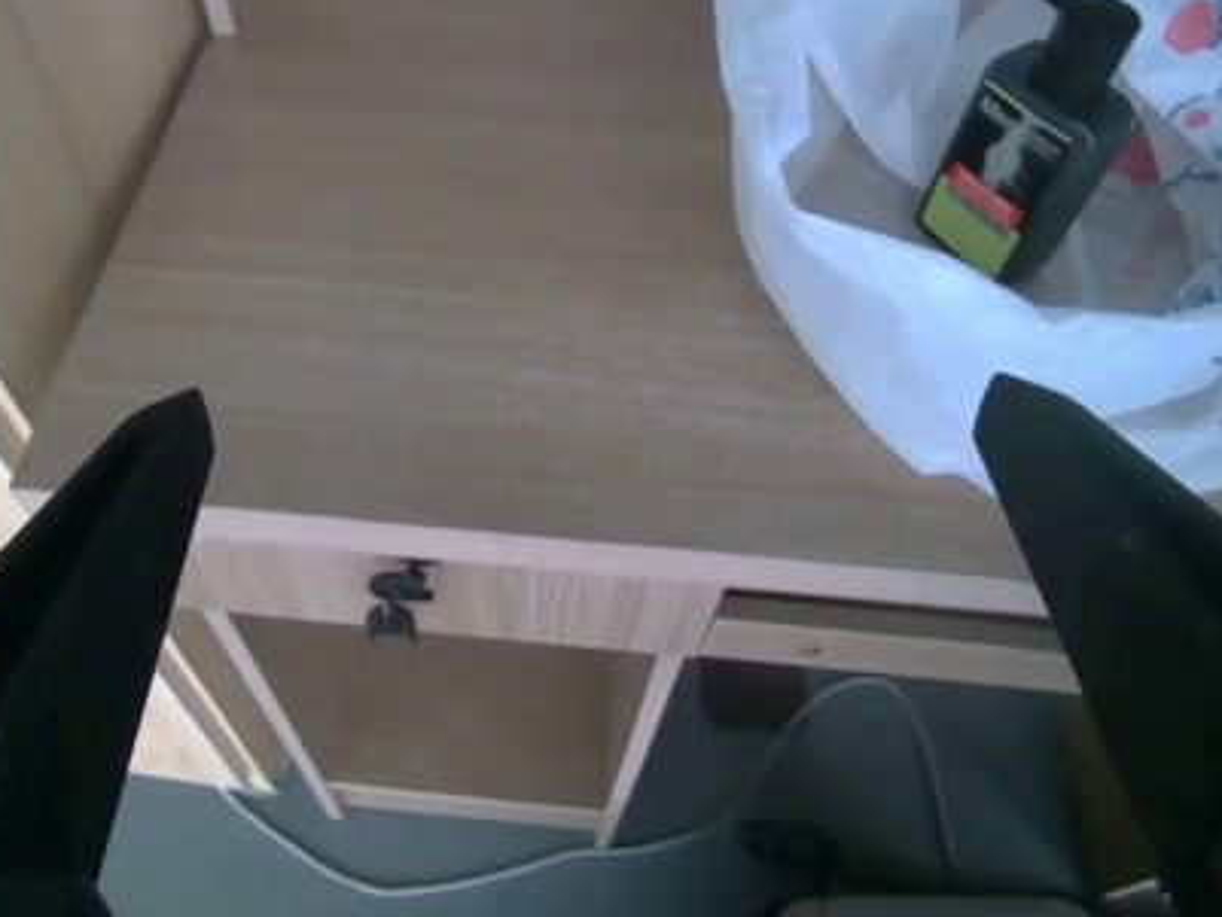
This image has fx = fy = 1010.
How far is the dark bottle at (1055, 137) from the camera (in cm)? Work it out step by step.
Real size ~ 6.2 cm
Edges: (977, 91), (1105, 167)
Size in pixels = sqrt((1105 - 977)**2 + (167 - 91)**2) = 149 px
Distance from the camera = focal length * real size / size in pixels = 1010 * 6.2 / 149 = 42.0 cm
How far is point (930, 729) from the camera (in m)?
1.063
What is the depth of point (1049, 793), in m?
1.023
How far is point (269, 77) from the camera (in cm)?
57.0
